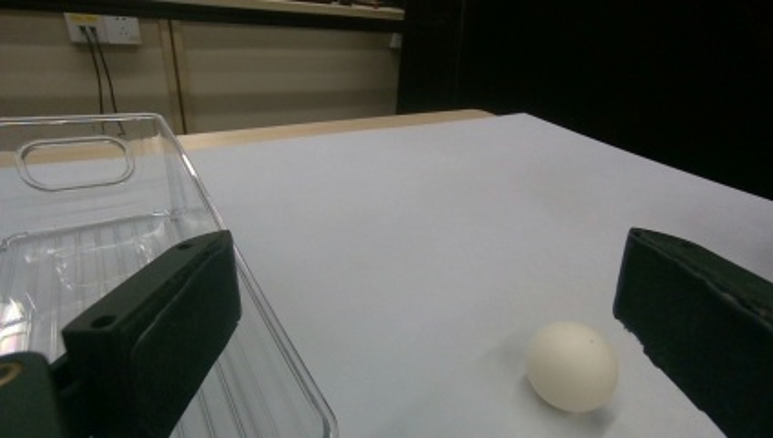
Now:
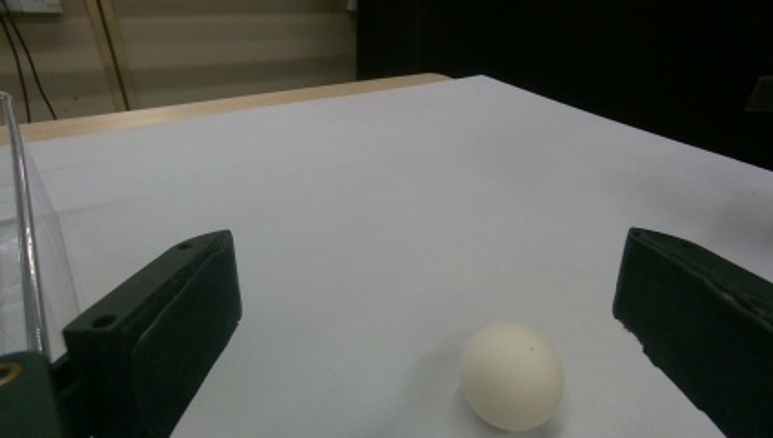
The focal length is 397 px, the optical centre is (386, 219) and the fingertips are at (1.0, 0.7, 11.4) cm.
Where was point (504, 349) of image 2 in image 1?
[568, 340]
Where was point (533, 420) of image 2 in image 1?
[594, 402]
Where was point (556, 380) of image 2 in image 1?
[613, 368]
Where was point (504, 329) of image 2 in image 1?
[565, 325]
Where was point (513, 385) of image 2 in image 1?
[576, 369]
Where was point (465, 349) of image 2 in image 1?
[530, 343]
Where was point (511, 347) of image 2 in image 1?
[574, 339]
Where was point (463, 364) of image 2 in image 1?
[530, 354]
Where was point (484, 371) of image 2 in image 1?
[550, 357]
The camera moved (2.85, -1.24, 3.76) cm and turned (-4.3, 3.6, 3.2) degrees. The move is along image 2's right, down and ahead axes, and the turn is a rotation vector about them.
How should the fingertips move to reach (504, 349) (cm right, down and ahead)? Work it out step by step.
Match in image 1: (568, 340)
Lens distortion: small
Without the rotation = (568, 340) rotated by (4.3, -3.6, -3.2) degrees = (541, 296)
Shift in y = 296 − 349 = -53 px
Pixels from centre = 296 − 219 = 77 px
Depth = (focal length × move down − pixels from centre × move ahead) ÷ shift = (397 × (-1.24) − 77 × 3.76) ÷ (-53) = (-492.28 − 289.52) ÷ (-53) = -781.8 ÷ (-53) = 14.8 cm
Right of the camera = (x − centre x) × depth ÷ focal length = (504 − 386) × 14.8 ÷ 397 = 4.4 cm
Down from the camera = (y − centre y) × depth ÷ focal length = (349 − 219) × 14.8 ÷ 397 = 4.8 cm
From the fingertips = (right, down, depth) − fingertips = (4.4, 4.8, 14.8) − (1.0, 0.7, 11.4) = (3.4, 4.1, 3.4) cm
Between the fingers? no
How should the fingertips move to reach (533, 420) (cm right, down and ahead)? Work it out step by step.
Match in image 1: (594, 402)
Lens distortion: small
Without the rotation = (594, 402) rotated by (4.3, -3.6, -3.2) degrees = (566, 352)
Shift in y = 352 − 420 = -68 px
Pixels from centre = 352 − 219 = 133 px
Depth = (focal length × move down − pixels from centre × move ahead) ÷ shift = (397 × (-1.24) − 133 × 3.76) ÷ (-68) = (-492.28 − 500.08) ÷ (-68) = -992.36 ÷ (-68) = 14.6 cm
Right of the camera = (x − centre x) × depth ÷ focal length = (533 − 386) × 14.6 ÷ 397 = 5.4 cm
Down from the camera = (y − centre y) × depth ÷ focal length = (420 − 219) × 14.6 ÷ 397 = 7.4 cm
From the fingertips = (right, down, depth) − fingertips = (5.4, 7.4, 14.6) − (1.0, 0.7, 11.4) = (4.4, 6.7, 3.2) cm
Between the fingers? no
